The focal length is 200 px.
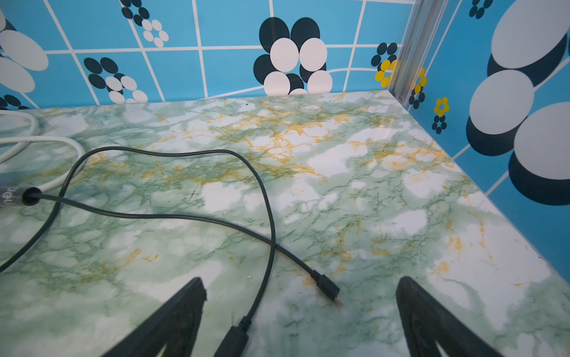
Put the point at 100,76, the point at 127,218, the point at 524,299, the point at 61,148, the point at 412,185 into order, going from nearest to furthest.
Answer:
the point at 524,299
the point at 127,218
the point at 412,185
the point at 61,148
the point at 100,76

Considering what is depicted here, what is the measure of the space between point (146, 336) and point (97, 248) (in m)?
0.179

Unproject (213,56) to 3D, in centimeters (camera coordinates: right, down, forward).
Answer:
(-15.4, -20.4, 37.0)

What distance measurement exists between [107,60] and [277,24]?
1.004 ft

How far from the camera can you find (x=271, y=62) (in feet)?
1.275

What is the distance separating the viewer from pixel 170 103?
36.0 centimetres

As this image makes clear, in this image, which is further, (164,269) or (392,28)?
(392,28)

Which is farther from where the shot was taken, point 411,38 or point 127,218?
point 411,38

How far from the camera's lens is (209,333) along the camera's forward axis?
14.6 centimetres

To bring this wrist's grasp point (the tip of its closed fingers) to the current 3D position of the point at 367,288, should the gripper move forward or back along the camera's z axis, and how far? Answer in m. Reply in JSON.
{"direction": "forward", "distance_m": 0.072}

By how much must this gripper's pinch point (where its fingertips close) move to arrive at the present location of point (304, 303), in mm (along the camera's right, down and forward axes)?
(6, 45, 64)

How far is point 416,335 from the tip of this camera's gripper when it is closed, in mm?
50

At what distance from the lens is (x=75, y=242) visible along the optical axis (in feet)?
0.615

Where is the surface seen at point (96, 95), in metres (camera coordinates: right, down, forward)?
(-0.380, -0.140, 0.378)

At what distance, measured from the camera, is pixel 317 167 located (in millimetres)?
262

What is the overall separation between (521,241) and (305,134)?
26.6 centimetres

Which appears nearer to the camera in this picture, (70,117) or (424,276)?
(424,276)

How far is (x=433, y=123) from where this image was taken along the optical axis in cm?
37.4

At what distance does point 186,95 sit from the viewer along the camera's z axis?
401 millimetres

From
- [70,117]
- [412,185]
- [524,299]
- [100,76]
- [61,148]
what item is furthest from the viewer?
[100,76]

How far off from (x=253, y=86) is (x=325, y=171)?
0.258 m

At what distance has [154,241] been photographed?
19.0 centimetres

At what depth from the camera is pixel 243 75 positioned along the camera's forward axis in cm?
39.6

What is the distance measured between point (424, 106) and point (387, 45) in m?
0.134

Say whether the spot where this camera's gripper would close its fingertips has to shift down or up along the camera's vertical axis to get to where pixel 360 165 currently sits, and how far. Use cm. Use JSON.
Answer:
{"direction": "up", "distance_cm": 6.2}

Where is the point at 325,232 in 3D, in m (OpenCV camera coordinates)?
(0.030, 0.054, 0.200)

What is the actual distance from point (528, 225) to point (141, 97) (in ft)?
2.102
